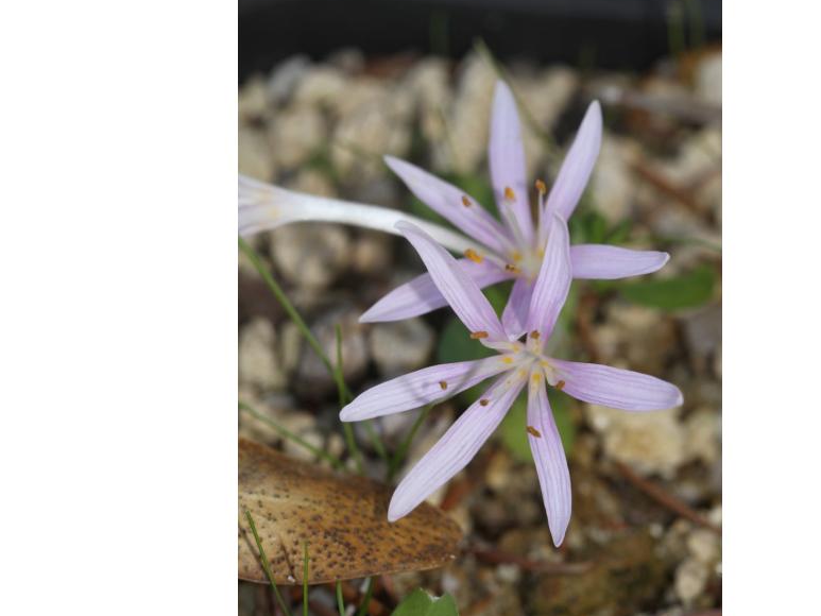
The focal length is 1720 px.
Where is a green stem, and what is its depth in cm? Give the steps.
Location: (314, 347)
Opposite edges: (243, 239), (382, 457)
Span in pixels = √((382 - 243)² + (457 - 239)²) = 259 px
Physical span ≈ 3.3 cm
Depth = focal length × physical span / span in pixels = 1720 × 3.3 / 259 = 21.9 cm
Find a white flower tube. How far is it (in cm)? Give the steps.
Location: (322, 208)
Opposite edges: (239, 200), (474, 243)
Span in pixels = √((474 - 239)² + (243 - 200)²) = 239 px
Physical span ≈ 3.0 cm
Depth = focal length × physical span / span in pixels = 1720 × 3.0 / 239 = 21.6 cm
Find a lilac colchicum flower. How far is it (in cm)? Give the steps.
Location: (507, 383)
Opposite edges: (389, 508), (571, 273)
Span in pixels = √((571 - 389)² + (508 - 273)²) = 297 px
Physical span ≈ 3.4 cm
Depth = focal length × physical span / span in pixels = 1720 × 3.4 / 297 = 19.7 cm
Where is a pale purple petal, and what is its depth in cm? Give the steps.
Location: (421, 389)
Opposite edges: (340, 415), (506, 365)
Span in pixels = √((506 - 340)² + (415 - 365)²) = 173 px
Physical span ≈ 2.0 cm
Depth = focal length × physical span / span in pixels = 1720 × 2.0 / 173 = 19.9 cm
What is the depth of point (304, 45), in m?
0.274
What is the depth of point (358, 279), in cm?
25.2
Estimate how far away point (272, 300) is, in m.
0.245
